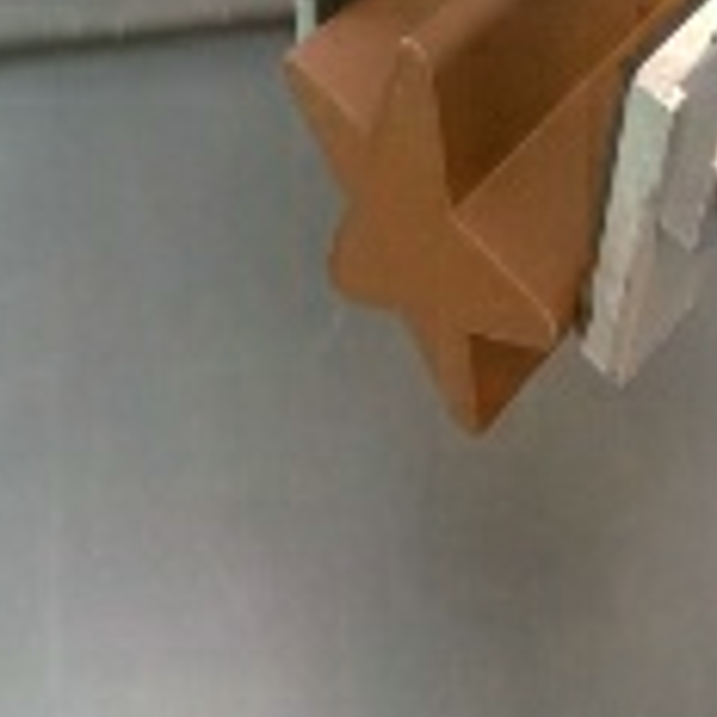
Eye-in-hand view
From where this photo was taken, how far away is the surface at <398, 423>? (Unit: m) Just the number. 0.256
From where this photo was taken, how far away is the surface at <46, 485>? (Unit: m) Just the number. 0.249
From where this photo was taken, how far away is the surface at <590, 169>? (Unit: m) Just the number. 0.139
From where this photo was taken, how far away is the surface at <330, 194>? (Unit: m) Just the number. 0.290
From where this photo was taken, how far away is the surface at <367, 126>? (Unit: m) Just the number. 0.141
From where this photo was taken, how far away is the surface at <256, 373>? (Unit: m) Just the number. 0.263
